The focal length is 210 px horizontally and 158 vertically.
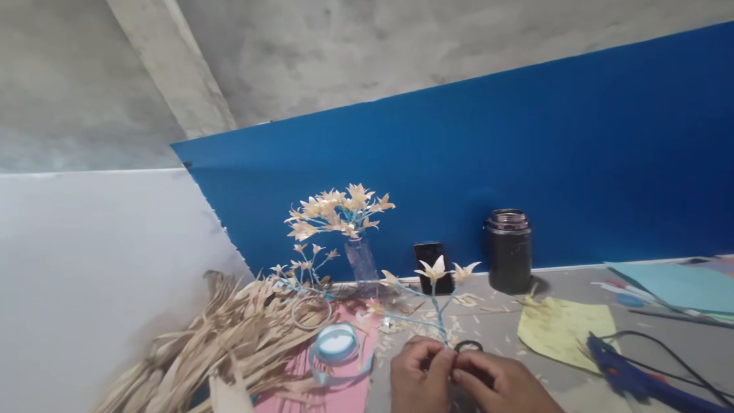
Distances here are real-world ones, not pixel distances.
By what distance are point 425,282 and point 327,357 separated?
0.28 meters

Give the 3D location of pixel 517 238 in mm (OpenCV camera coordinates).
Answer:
(304, 87, 413)

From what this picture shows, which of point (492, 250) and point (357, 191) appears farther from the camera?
point (492, 250)

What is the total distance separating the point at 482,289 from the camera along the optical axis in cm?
48.8

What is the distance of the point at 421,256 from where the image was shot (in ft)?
2.50

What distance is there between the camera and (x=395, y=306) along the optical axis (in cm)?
47.7

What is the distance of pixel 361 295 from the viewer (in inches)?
21.16

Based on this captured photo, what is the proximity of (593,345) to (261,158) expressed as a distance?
0.76m

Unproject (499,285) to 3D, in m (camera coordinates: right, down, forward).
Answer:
(0.310, 0.246, 0.467)

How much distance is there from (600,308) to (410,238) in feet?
1.31

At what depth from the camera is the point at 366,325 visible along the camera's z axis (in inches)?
16.68

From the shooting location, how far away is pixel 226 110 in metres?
2.12

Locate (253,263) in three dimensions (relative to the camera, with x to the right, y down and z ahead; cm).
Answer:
(-35.0, 23.8, 63.7)

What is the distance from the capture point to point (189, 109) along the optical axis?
209.6cm

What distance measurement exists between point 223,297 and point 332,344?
0.997 feet

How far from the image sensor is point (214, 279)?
0.50 metres

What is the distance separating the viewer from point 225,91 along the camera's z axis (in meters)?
2.20

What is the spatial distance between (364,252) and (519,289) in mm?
371

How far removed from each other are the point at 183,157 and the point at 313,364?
0.66 m
